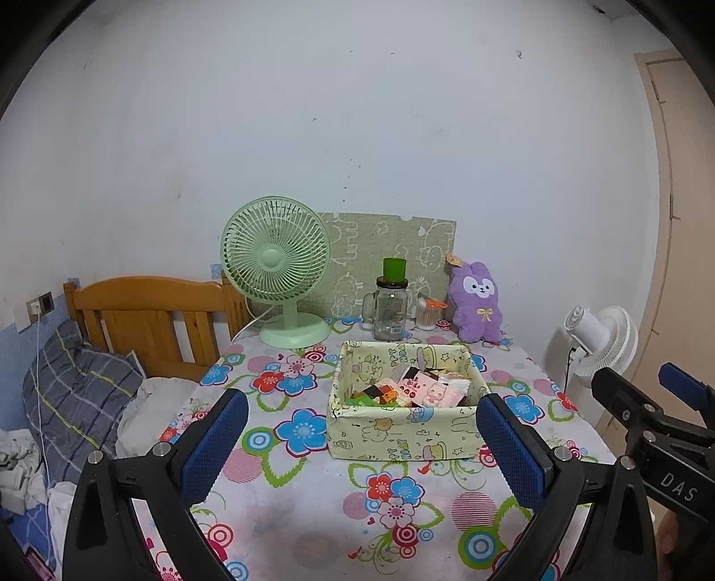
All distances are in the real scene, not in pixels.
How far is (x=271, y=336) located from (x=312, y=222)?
0.280m

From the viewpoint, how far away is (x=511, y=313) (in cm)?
77.9

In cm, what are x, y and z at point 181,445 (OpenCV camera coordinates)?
(-5.8, 4.3, 6.7)

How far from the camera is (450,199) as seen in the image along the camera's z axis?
0.657 m

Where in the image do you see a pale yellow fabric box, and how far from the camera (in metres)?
(402,436), 0.292 metres

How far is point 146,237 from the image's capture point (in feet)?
2.131

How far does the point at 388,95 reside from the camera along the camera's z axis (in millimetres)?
547

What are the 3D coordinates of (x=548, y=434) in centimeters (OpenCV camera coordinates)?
(29.9, 19.4, 33.2)

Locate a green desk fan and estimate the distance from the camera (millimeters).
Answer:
(279,268), 483 millimeters

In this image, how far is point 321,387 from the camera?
0.463 metres

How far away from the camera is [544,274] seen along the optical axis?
73.4 cm

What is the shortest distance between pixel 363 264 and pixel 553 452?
26.82 inches

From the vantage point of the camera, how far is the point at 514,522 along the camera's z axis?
207mm

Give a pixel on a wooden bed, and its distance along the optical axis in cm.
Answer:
(143, 322), 71.8 cm

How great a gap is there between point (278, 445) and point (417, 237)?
1.921ft

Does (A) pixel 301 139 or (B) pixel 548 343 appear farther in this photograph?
(B) pixel 548 343

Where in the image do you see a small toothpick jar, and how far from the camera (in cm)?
[428, 313], 67.9 cm

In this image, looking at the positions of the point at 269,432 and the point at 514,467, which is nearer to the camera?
the point at 514,467

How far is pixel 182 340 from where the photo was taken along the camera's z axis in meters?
0.767

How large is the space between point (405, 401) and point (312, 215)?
1.154 feet

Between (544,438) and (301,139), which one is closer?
(544,438)

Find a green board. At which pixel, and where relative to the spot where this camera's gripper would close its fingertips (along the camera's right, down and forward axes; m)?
[393,250], offset (0.088, -0.198, 0.576)

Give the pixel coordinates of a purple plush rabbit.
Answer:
(477, 302)
